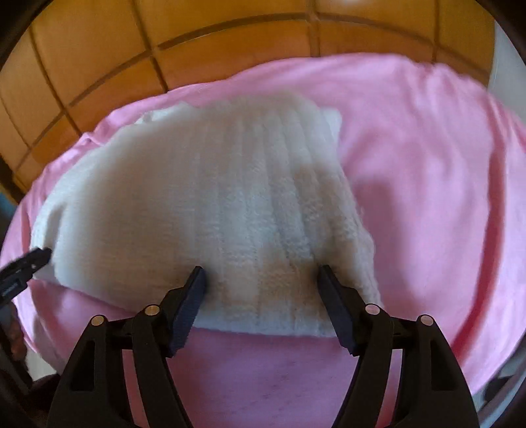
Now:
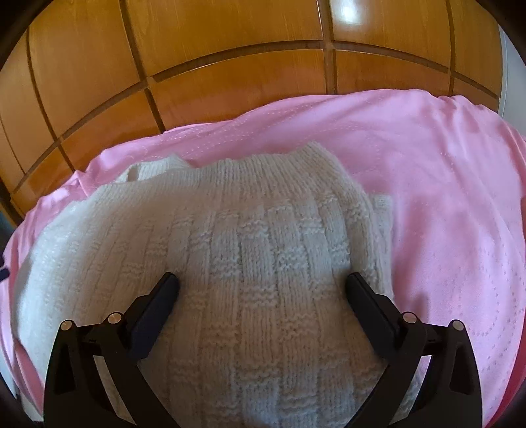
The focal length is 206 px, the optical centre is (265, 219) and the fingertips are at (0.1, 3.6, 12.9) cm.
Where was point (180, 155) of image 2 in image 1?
[188, 102]
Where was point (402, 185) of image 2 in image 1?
[365, 126]
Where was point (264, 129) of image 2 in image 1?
[254, 85]
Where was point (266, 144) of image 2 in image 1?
[257, 95]
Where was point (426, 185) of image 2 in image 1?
[385, 127]
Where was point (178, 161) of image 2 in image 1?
[187, 106]
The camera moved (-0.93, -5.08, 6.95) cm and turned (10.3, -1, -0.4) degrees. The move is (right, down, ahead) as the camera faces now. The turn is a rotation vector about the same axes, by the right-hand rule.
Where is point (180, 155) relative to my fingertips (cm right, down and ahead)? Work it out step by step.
Same point in image 1: (188, 102)
Lens distortion: too large to triangulate
Depth by eye ≈ 27.2 cm
Right of the camera ≈ -12.4 cm
Down from the camera ≈ -9.4 cm
Offset = (right, down, depth) − fingertips = (-12.4, -9.4, 27.2) − (0.1, 3.6, 12.9) = (-12.5, -13.0, 14.3) cm
Would the fingertips close on that exact spot? no
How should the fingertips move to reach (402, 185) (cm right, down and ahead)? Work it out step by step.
Same point in image 1: (365, 126)
Lens distortion: too large to triangulate
Depth by eye ≈ 17.4 cm
Right of the camera ≈ 14.0 cm
Down from the camera ≈ -3.5 cm
Offset = (right, down, depth) − fingertips = (14.0, -3.5, 17.4) − (0.1, 3.6, 12.9) = (13.9, -7.1, 4.5) cm
Would the fingertips close on that exact spot? no
